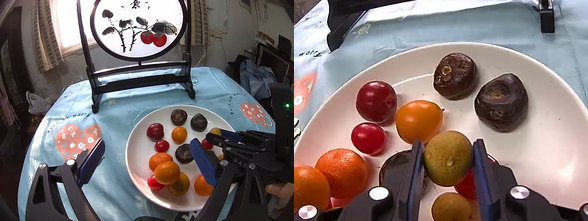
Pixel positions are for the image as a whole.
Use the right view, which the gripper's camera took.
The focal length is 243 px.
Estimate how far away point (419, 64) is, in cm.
24.8
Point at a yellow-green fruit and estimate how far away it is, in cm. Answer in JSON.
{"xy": [449, 157], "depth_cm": 10.7}
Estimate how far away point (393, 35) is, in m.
0.334
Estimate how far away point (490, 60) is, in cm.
22.1
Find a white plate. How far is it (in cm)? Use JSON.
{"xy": [564, 143], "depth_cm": 16.0}
